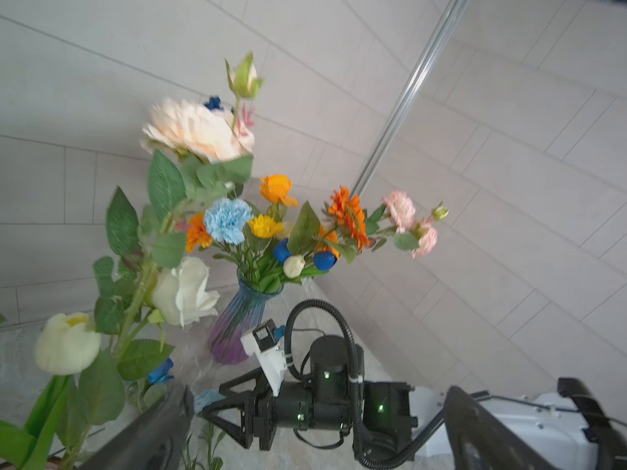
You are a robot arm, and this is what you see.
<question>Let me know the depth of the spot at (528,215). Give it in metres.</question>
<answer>The camera is 0.644 m from the spot at (528,215).</answer>
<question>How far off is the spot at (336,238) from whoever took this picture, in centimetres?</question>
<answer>Around 41.3 cm.</answer>
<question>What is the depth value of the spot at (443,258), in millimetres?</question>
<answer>It's 775 mm away.</answer>
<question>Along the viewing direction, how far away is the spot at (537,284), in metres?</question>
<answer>About 0.631 m from the camera.</answer>
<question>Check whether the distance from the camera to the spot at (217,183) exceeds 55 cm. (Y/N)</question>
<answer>N</answer>
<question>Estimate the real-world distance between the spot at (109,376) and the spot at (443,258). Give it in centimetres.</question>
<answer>Approximately 79.2 cm.</answer>
